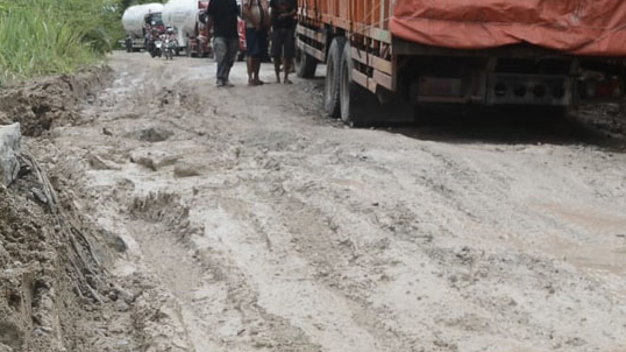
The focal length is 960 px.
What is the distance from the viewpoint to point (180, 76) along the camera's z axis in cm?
1772

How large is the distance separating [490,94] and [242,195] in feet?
10.9

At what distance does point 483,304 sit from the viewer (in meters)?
4.24

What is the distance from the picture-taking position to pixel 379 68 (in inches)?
353

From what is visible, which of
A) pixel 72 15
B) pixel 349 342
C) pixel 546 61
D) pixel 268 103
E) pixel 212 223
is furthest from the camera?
pixel 72 15

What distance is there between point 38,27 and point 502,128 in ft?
32.9

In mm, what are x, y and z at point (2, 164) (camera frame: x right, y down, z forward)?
(-1481, -52, 4470)

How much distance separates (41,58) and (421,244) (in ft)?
36.8

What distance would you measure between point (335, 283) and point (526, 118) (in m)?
6.59

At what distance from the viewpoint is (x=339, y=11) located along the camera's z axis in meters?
11.3

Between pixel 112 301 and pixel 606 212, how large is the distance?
3175mm

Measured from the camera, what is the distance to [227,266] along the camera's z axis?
16.4 ft

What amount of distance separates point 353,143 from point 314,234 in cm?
259

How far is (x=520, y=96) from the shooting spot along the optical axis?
29.4ft

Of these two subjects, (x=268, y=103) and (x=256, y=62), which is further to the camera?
(x=256, y=62)

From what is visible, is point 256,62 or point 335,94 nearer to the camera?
point 335,94

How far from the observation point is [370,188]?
6246mm

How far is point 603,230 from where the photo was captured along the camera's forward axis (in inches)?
221

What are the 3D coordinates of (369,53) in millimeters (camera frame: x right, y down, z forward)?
(551, -1215, 9517)

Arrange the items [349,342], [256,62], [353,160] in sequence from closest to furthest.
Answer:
[349,342], [353,160], [256,62]

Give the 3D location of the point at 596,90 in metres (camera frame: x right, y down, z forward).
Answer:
(2.61, -0.80, 9.09)

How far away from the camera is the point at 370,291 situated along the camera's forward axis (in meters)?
4.47
